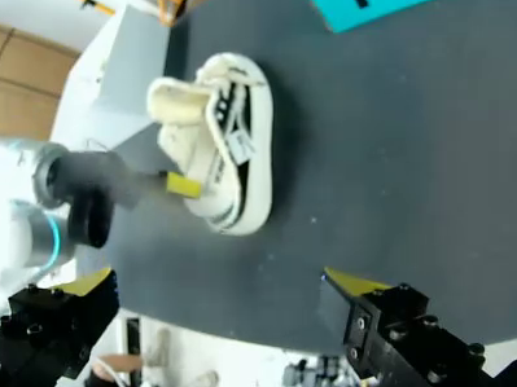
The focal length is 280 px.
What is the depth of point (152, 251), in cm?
46.7
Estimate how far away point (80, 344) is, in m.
0.074
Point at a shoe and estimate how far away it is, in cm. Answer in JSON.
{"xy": [217, 118], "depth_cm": 28.9}
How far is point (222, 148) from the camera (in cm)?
29.2
